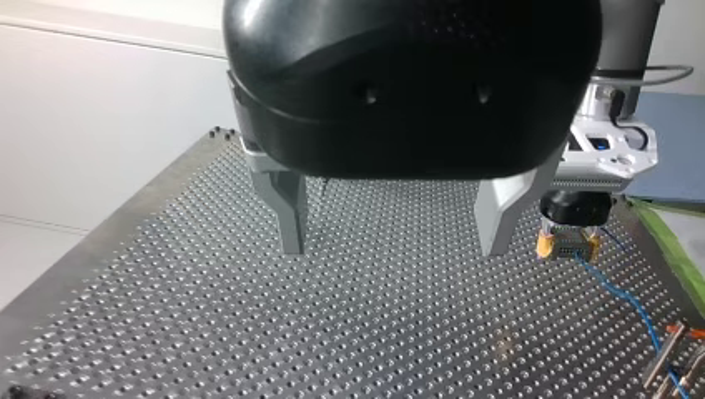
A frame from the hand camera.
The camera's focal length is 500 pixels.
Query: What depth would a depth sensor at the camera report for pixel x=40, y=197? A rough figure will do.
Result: Roughly 170 centimeters.
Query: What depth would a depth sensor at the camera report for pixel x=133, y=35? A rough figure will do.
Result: Roughly 143 centimeters.
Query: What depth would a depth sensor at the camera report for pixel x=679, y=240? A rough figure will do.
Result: Roughly 85 centimeters.
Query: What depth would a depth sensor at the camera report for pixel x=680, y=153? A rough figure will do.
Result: Roughly 110 centimeters.
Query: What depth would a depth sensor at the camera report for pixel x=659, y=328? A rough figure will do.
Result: Roughly 63 centimeters.
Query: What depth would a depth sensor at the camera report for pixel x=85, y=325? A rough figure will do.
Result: Roughly 51 centimeters.
